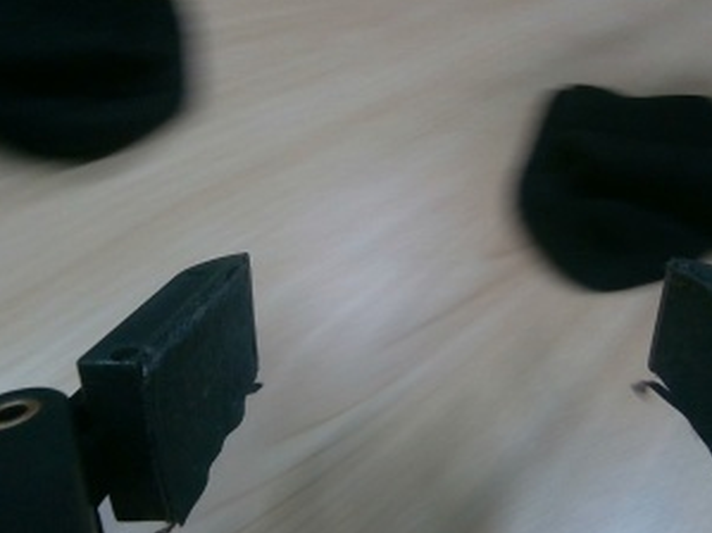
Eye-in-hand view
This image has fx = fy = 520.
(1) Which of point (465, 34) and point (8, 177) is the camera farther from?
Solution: point (465, 34)
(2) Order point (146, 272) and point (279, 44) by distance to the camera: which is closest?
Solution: point (146, 272)
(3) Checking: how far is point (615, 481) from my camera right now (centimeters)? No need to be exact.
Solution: 12
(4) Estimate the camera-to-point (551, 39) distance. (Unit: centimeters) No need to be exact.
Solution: 27
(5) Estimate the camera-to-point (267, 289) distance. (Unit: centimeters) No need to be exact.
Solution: 15
